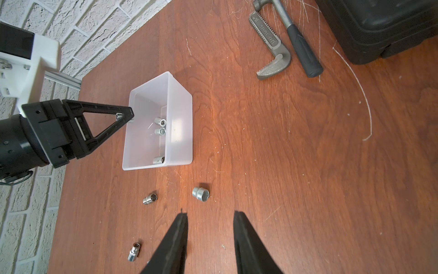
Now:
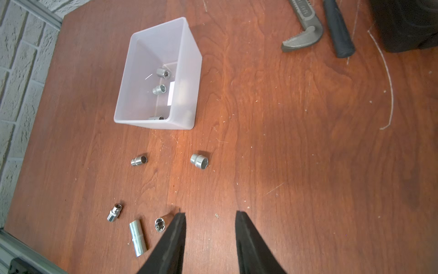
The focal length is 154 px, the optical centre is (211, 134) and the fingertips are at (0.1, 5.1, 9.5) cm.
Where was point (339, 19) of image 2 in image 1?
[303, 43]
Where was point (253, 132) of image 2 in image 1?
[244, 159]
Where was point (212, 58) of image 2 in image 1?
[200, 95]
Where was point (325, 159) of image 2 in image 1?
[315, 177]
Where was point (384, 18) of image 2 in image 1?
[341, 38]
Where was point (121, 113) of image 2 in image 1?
[128, 162]
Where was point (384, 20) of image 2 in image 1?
[341, 39]
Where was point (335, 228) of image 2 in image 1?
[339, 250]
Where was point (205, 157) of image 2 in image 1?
[205, 189]
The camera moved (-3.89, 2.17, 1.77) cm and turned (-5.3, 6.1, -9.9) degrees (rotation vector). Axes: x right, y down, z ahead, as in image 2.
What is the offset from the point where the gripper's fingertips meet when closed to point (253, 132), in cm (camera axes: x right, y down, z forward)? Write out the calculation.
In image 1: (244, 159)
Lens distortion: small
Corrected for the turn = (244, 159) rotated by (5.3, -6.1, 9.9) degrees = (224, 148)
Parallax in x = 224 − 253 = -29 px
Pixels from centre = 224 − 211 = 13 px
Depth = (focal length × move right − pixels from centre × move ahead) / parallax = (154 × (-3.89) − 13 × 1.77) / (-29) = (-599.06 − 23.01) / (-29) = -622.07 / (-29) = 21.5 cm
Right of the camera = (x − centre x) × depth / focal length = (253 − 211) × 21.5 / 154 = 5.9 cm
Down from the camera = (y − centre y) × depth / focal length = (132 − 134) × 21.5 / 154 = -0.3 cm
From the fingertips = (right, down, depth) − fingertips = (5.9, -0.3, 21.5) − (0.1, 5.1, 9.5) = (5.8, -5.4, 12.0) cm
Would the fingertips close on that exact spot? no
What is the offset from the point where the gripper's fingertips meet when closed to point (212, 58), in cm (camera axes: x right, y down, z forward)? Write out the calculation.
In image 1: (200, 95)
Lens distortion: small
Corrected for the turn = (200, 95) rotated by (5.3, -6.1, 9.9) degrees = (191, 76)
Parallax in x = 191 − 212 = -21 px
Pixels from centre = 191 − 211 = -20 px
Depth = (focal length × move right − pixels from centre × move ahead) / parallax = (154 × (-3.89) − (-20) × 1.77) / (-21) = (-599.06 − (-35.4)) / (-21) = -563.66 / (-21) = 26.8 cm
Right of the camera ≈ 0.0 cm
Down from the camera ≈ -12.4 cm
From the fingertips = (right, down, depth) − fingertips = (0.0, -12.4, 26.8) − (0.1, 5.1, 9.5) = (-0.1, -17.5, 17.3) cm
Would the fingertips close on that exact spot? no
